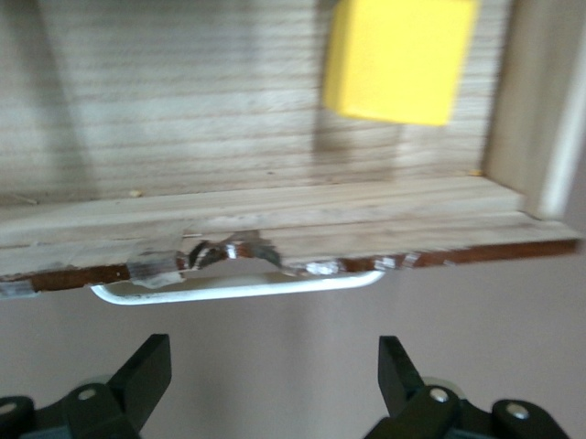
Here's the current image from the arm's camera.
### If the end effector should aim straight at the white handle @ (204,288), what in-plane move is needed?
0.040 m left, then 0.024 m up

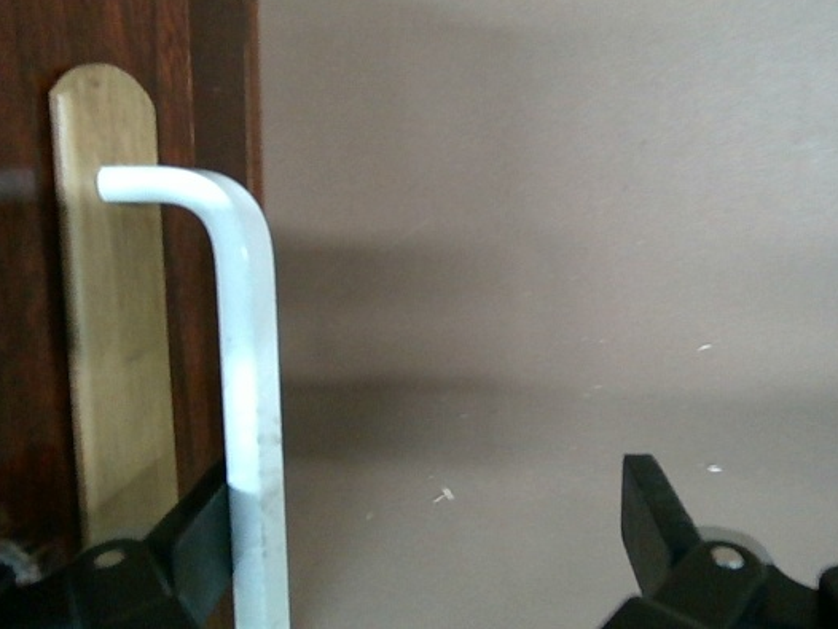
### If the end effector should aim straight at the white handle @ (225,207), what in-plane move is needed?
0.039 m left, then 0.075 m up

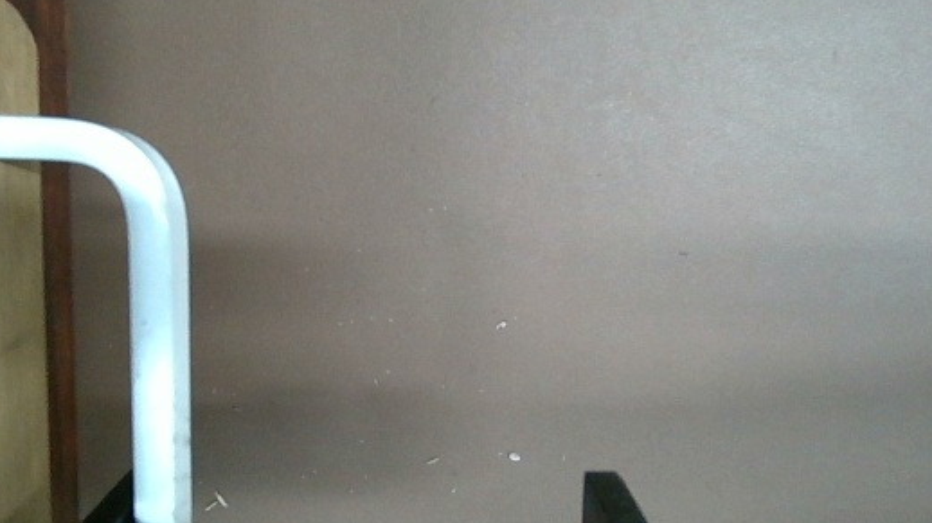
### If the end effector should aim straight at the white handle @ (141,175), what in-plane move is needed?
0.038 m left, then 0.078 m up

